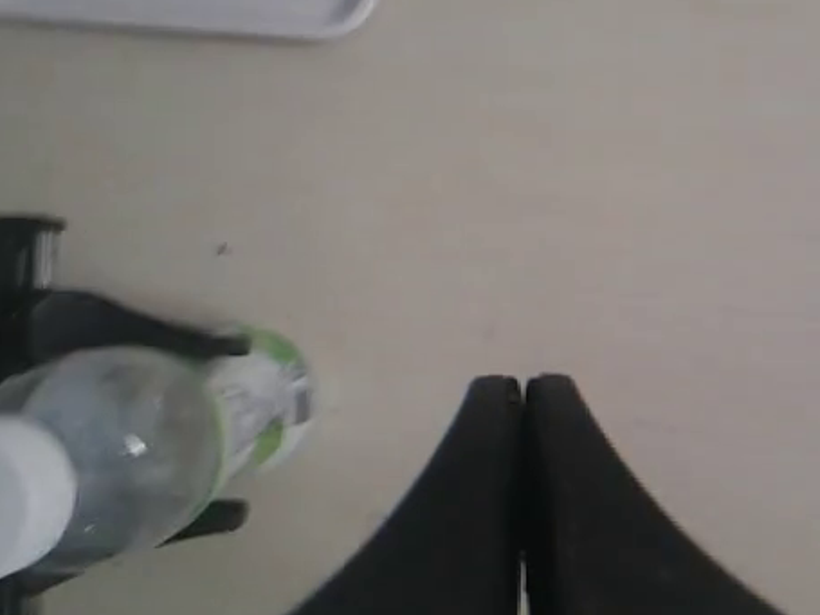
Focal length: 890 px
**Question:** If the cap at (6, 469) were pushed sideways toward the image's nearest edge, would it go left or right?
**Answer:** left

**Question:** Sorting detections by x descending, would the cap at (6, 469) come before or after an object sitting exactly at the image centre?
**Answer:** after

